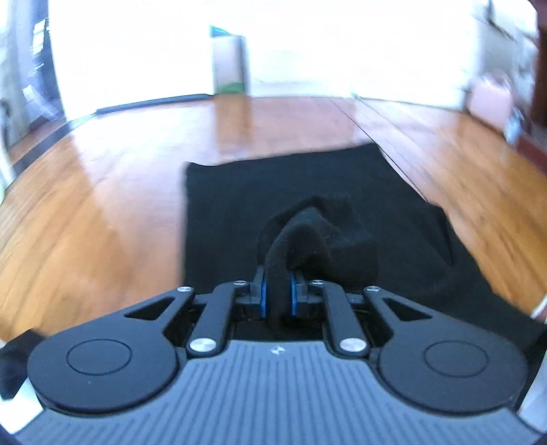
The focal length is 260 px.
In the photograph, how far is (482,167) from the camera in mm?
507

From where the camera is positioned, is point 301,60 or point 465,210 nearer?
point 465,210

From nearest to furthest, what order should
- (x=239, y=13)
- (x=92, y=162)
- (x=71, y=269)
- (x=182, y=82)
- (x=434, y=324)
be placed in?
(x=434, y=324)
(x=71, y=269)
(x=92, y=162)
(x=239, y=13)
(x=182, y=82)

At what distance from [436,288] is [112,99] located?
4.742ft

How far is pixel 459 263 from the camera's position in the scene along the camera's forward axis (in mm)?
271

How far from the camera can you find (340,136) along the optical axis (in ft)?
1.958

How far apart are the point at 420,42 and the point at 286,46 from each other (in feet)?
2.006

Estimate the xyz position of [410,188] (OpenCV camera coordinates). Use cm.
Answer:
(24.0, -5.1, 41.5)

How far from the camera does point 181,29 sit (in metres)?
0.817

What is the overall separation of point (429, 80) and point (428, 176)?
2.711ft

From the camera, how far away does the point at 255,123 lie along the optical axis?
0.673 m

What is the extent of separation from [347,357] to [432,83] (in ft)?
4.288

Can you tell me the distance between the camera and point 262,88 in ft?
3.073

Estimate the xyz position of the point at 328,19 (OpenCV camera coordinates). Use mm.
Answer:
(199, -764, 765)

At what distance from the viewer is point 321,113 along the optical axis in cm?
74.0

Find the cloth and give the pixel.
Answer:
(318, 236)

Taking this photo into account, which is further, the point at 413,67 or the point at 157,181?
the point at 413,67

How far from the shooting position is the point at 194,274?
0.287m

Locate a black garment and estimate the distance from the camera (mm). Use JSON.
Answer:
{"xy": [239, 205], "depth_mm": 383}
